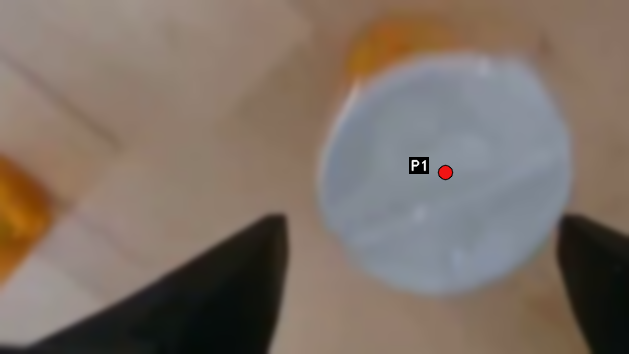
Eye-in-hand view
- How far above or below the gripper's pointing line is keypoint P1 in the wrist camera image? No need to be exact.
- 21 millimeters up
